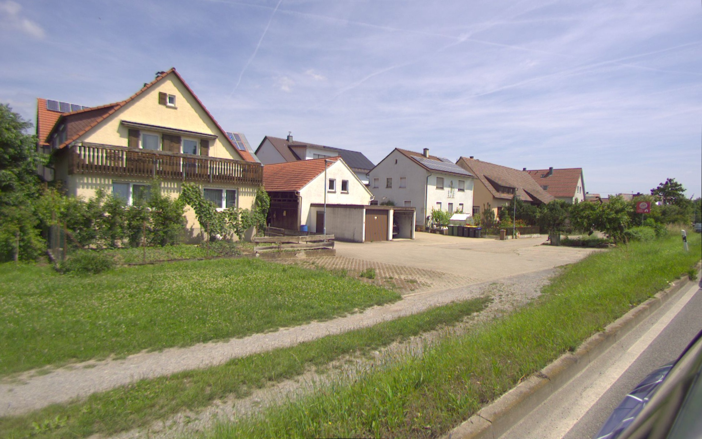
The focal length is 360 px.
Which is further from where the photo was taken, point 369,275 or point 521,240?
point 521,240

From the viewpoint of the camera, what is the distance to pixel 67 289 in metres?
7.79

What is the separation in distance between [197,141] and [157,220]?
6517 millimetres

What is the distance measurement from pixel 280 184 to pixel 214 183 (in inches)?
448

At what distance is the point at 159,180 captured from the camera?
713 inches

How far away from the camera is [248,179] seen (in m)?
21.1

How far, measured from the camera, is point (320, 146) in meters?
50.8

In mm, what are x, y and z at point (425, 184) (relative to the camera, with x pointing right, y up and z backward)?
(8746, 3257, -39934)

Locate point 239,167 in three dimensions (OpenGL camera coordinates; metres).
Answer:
(-6.78, 2.92, -23.08)

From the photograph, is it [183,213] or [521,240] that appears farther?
[521,240]

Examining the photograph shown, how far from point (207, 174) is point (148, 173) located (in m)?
2.86

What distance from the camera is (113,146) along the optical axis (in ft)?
53.6

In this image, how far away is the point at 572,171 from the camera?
3014 inches

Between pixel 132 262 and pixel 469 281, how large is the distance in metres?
10.3

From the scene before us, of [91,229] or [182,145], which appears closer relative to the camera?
[91,229]

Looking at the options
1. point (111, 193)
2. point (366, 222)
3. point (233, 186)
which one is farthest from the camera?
point (366, 222)

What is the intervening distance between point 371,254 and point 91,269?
36.3ft

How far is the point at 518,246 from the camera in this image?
25150 millimetres

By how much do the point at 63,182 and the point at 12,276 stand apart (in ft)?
44.9

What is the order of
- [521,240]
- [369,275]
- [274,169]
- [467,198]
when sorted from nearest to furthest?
[369,275] < [521,240] < [274,169] < [467,198]

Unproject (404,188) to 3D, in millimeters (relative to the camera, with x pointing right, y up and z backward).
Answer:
(6770, 3013, -41937)

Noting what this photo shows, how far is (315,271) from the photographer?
10353 millimetres

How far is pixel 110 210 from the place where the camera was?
15380 mm
